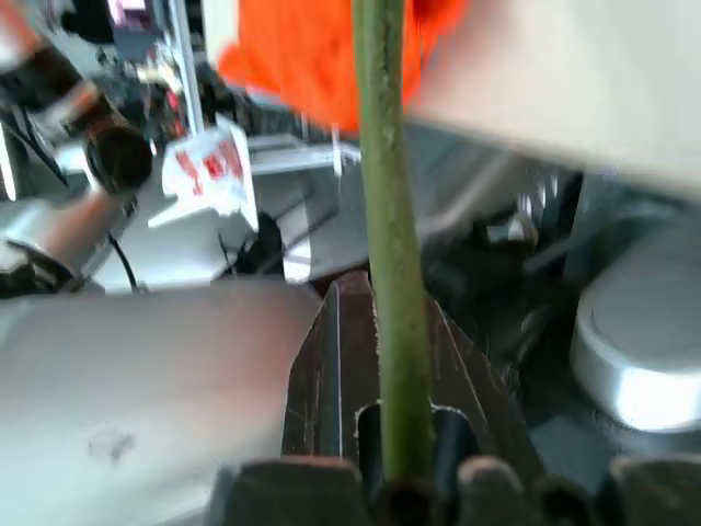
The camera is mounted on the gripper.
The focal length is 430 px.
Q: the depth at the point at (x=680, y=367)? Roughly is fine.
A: Approximately 8 inches.
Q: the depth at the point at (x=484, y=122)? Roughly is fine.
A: Approximately 7 inches.
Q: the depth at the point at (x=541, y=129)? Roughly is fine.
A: Approximately 6 inches.
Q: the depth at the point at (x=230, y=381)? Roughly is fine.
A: Approximately 8 inches.
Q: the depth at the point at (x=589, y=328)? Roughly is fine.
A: Approximately 10 inches.
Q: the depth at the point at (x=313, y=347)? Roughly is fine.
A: Approximately 3 inches.
